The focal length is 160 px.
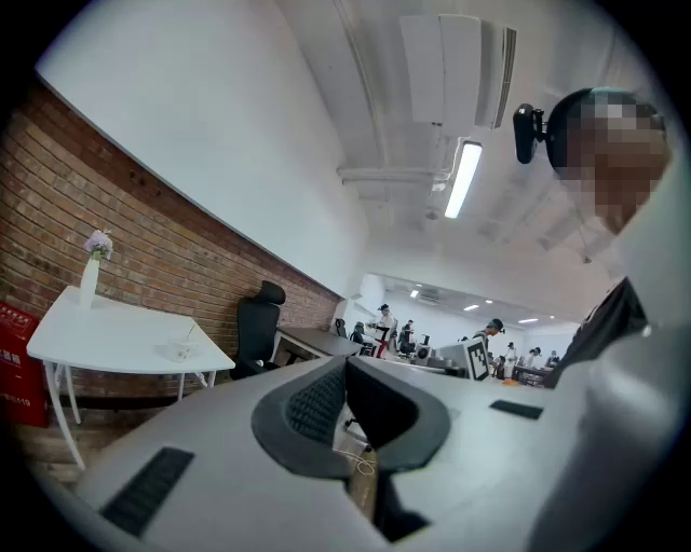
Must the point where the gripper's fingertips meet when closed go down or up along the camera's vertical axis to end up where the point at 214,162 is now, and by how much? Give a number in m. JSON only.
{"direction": "up", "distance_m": 0.729}

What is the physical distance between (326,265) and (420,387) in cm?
221.1

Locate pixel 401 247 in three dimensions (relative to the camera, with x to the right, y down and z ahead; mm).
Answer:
(1181, -608, 3384)

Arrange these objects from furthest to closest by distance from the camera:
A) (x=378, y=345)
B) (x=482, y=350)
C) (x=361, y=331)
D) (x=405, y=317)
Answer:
(x=405, y=317)
(x=378, y=345)
(x=361, y=331)
(x=482, y=350)

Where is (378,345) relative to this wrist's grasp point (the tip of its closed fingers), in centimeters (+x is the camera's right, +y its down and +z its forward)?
(67.9, 144.2, 317.8)

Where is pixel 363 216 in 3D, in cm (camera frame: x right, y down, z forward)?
(34.5, -120.1, 316.6)

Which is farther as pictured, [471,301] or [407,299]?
[407,299]

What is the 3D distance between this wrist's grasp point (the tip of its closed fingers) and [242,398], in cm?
7.8

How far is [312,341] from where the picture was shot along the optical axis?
174.8 cm

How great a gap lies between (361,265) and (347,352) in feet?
6.79

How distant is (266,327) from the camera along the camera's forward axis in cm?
138.7

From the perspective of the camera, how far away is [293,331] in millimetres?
1831

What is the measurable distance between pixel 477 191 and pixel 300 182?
8.060 feet

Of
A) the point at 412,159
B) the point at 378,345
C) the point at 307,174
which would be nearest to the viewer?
the point at 307,174

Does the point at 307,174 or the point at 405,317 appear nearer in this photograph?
the point at 307,174

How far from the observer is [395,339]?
11.584 feet

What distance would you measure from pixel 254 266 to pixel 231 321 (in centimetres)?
51.7

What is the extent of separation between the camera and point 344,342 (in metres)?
2.32

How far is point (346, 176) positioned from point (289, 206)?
3.605 feet

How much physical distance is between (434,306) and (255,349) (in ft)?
17.55

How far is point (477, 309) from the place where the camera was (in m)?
4.47

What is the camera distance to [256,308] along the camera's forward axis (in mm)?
1301

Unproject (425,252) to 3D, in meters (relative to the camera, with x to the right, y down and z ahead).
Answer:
(1.660, -0.476, 3.187)

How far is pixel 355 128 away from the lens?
1.63 m

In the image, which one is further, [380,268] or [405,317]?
[405,317]

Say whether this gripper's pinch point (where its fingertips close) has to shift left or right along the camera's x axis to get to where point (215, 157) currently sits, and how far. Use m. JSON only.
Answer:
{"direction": "left", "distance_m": 0.785}

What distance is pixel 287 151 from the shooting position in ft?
3.82
